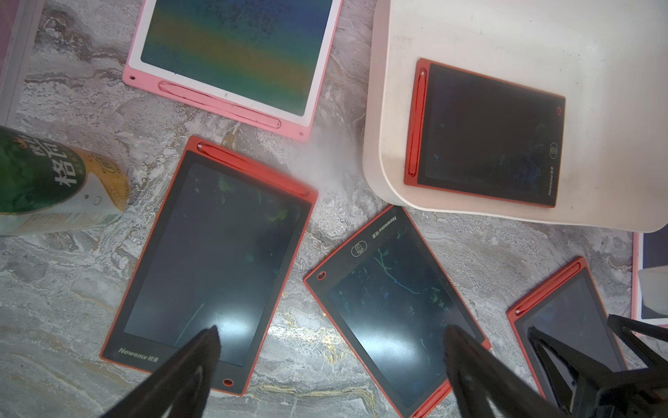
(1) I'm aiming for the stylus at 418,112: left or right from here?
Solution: right
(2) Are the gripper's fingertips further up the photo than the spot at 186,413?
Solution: yes
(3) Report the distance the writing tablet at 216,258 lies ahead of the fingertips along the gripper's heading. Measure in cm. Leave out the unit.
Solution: 13.4
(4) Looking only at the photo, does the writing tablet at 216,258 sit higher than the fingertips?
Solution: yes
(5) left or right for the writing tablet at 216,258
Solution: left
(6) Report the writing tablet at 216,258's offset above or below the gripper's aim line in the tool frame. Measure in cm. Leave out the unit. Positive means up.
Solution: -7.0
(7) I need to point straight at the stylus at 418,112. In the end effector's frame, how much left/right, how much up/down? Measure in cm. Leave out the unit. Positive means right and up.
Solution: [10.5, 5.4]
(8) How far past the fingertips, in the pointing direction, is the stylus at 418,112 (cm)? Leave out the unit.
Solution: 23.5
